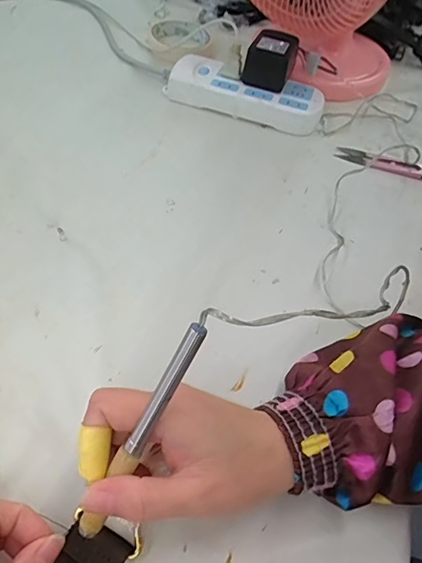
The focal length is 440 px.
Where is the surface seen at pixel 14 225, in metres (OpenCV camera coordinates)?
(-0.173, -0.049, 0.391)

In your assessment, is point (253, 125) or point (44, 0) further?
point (44, 0)

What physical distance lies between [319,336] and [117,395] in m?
0.187

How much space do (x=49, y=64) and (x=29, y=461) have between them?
48.4cm

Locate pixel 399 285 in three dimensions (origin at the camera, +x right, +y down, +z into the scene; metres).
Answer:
(0.141, 0.003, 0.334)

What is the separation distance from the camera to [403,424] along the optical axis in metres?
0.252

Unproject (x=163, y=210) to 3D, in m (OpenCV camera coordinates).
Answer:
(-0.045, -0.068, 0.425)

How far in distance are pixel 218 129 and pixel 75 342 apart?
0.311 metres

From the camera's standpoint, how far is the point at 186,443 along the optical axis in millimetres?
221

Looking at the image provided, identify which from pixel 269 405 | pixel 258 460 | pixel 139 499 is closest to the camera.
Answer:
pixel 139 499

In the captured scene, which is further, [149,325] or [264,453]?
[149,325]

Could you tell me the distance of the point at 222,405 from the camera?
24.8 centimetres

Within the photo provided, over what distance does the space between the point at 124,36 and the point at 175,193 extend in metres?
0.331

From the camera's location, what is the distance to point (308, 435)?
9.66 inches

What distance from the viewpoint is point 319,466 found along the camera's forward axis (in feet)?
0.795

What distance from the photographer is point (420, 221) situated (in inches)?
17.77

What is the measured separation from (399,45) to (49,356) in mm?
692

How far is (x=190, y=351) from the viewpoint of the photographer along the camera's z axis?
207mm

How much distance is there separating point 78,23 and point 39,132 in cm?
26.7

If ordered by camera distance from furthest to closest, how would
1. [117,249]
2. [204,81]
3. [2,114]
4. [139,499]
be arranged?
1. [204,81]
2. [2,114]
3. [117,249]
4. [139,499]

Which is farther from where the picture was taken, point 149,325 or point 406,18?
point 406,18

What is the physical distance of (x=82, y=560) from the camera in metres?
0.240

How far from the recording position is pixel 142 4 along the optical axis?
2.318 feet
